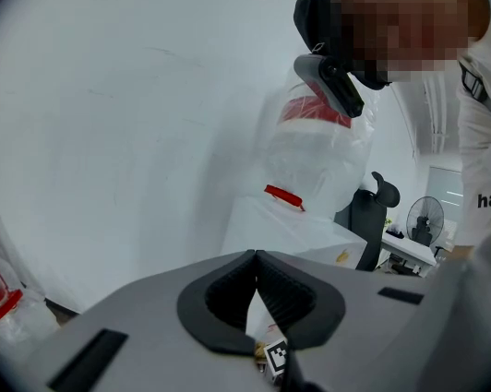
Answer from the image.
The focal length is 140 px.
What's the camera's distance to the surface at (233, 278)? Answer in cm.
About 8.0 centimetres
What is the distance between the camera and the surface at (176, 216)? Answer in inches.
About 14.6 inches
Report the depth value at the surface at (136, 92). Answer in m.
About 0.251 metres
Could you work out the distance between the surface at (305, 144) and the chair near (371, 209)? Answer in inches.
About 31.6 inches
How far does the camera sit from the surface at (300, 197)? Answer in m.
About 0.261 metres
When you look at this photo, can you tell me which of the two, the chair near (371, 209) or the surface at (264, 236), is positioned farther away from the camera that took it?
The chair near (371, 209)
